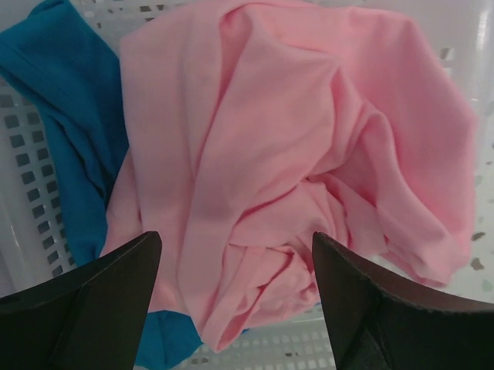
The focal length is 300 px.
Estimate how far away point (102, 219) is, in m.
0.192
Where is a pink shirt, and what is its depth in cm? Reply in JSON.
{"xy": [235, 254], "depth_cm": 21.2}
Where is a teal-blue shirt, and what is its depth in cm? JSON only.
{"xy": [69, 116], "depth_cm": 16.0}
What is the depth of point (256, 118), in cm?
17.7
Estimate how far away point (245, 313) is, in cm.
23.7
